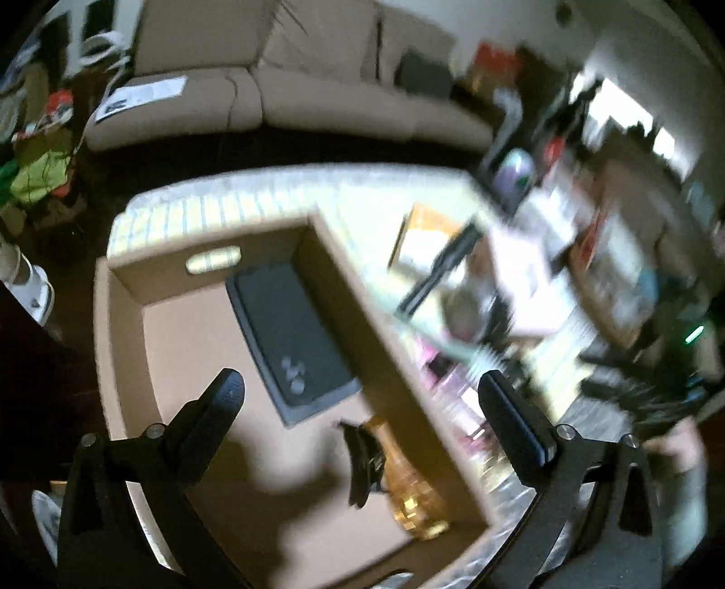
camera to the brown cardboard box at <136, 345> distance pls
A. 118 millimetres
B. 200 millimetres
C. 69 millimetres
B
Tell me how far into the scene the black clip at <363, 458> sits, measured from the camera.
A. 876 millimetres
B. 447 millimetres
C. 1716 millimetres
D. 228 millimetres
D
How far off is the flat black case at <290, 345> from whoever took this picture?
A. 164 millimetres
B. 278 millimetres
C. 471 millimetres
B
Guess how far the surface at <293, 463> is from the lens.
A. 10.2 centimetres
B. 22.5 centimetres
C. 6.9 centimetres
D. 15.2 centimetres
B
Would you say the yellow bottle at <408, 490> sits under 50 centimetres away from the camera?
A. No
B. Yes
B
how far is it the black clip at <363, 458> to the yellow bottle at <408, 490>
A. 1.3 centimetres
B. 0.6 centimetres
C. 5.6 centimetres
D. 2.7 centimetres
C
